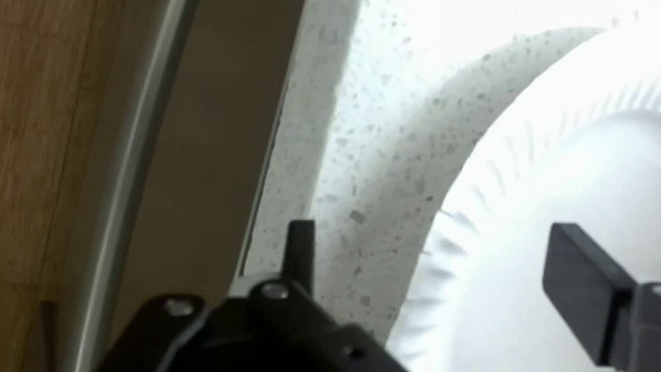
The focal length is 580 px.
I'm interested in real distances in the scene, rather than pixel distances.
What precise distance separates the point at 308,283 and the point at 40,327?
885mm

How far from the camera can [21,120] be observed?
86.4 cm

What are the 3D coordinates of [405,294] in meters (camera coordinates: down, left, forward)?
(0.034, -0.023, 0.183)

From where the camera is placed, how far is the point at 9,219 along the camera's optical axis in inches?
34.54

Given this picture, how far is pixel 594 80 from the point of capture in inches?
7.50

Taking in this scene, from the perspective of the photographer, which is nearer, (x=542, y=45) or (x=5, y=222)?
(x=542, y=45)

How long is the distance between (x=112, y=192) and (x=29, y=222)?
0.783 meters

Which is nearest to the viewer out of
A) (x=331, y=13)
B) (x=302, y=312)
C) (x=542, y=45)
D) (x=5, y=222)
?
(x=302, y=312)

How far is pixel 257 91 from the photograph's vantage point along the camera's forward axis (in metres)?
0.183

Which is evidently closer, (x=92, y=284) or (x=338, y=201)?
(x=338, y=201)

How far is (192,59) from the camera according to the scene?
20.8 centimetres

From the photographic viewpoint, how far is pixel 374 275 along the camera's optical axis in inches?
6.92

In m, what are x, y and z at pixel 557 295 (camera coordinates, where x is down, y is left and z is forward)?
(0.030, -0.061, 0.158)

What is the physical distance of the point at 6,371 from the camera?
2.984ft

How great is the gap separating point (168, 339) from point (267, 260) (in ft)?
0.222

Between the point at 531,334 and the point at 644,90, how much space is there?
96mm

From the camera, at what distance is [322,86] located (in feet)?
0.532

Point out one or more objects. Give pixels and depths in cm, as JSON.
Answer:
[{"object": "white plate", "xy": [593, 203], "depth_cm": 21.9}, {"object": "speckled counter", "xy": [352, 172], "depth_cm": 16.5}]
